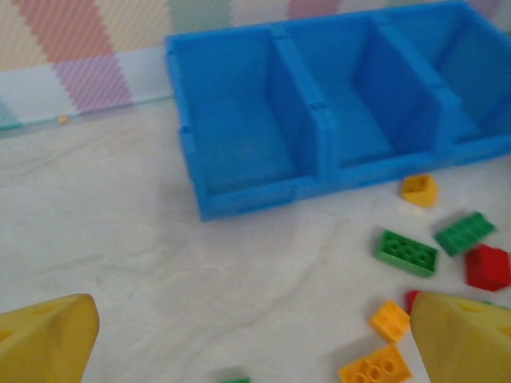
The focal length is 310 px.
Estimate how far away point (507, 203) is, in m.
0.418
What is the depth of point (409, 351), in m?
0.320
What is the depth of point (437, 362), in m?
0.082
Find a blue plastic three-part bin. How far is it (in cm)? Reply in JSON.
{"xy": [299, 109], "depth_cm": 37.6}
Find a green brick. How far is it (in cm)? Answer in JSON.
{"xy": [410, 255], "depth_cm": 35.6}
